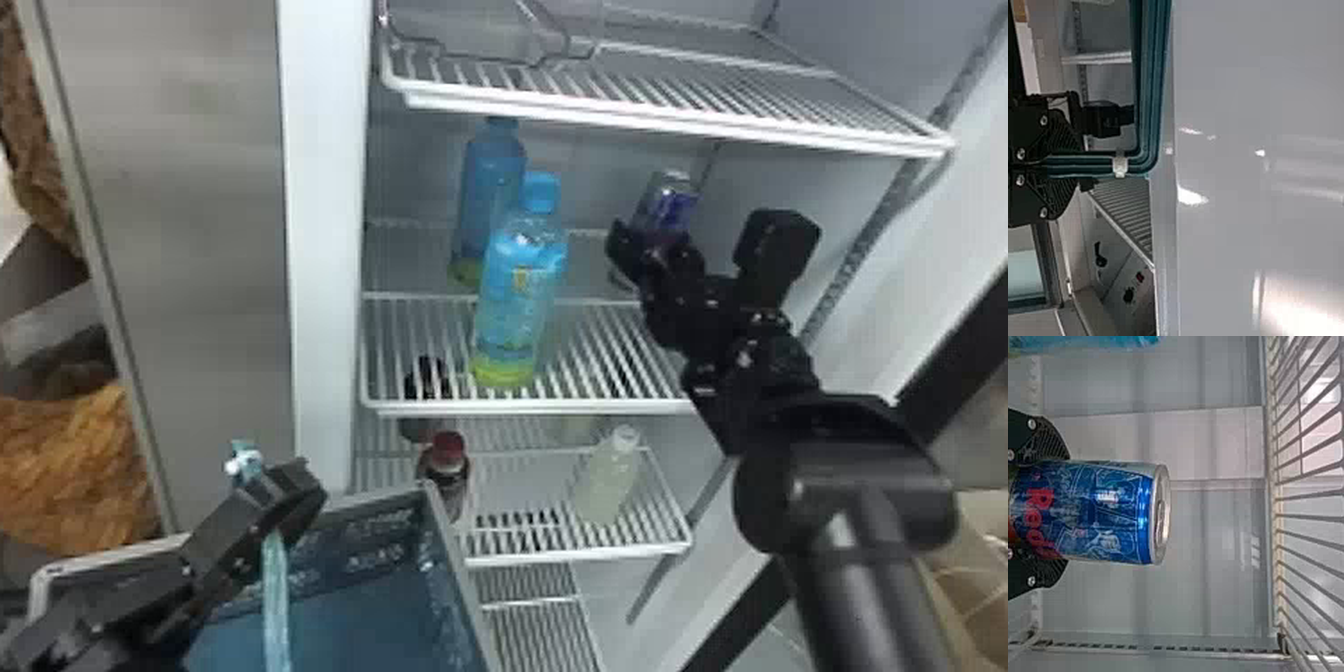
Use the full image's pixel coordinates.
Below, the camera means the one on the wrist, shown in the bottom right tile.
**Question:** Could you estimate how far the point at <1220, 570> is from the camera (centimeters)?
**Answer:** 36.3 centimeters.

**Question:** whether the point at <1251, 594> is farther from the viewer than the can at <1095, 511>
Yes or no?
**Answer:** Yes.

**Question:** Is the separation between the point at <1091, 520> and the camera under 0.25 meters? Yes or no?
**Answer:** Yes.

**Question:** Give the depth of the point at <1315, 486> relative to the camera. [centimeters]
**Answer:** 35.5 centimeters.

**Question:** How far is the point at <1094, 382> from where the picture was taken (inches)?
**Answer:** 14.9 inches.

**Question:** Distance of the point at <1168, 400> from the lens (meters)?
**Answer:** 0.374 meters.

